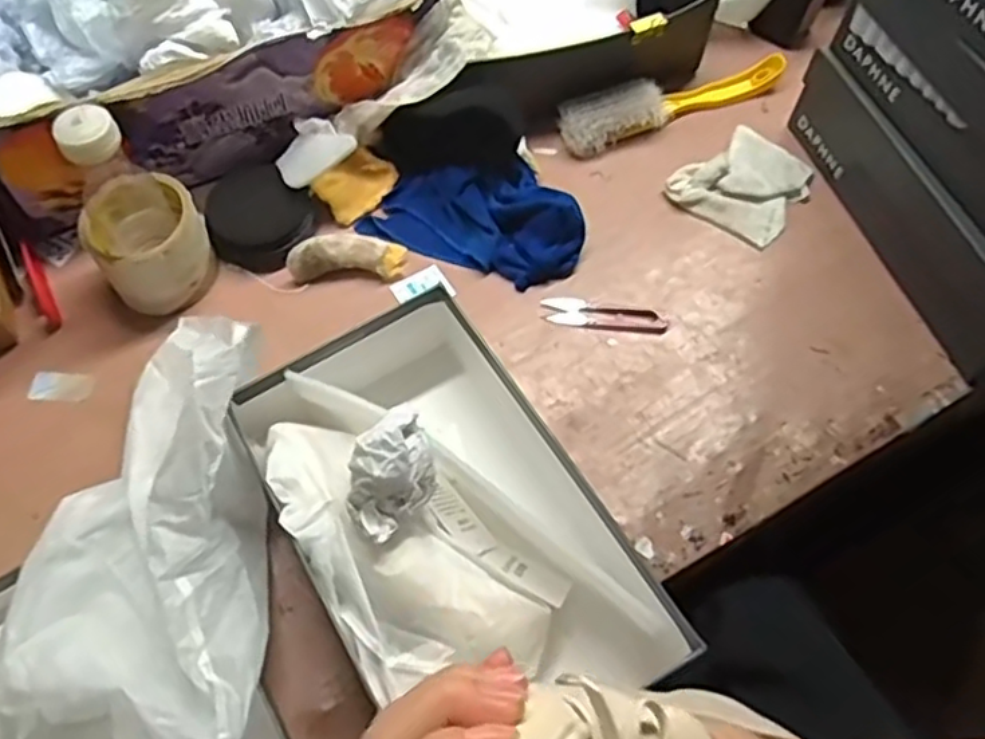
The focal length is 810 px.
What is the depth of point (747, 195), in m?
0.737
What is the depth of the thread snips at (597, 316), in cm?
68.3
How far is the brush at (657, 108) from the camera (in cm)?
78.5
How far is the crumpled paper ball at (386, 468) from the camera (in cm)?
51.1
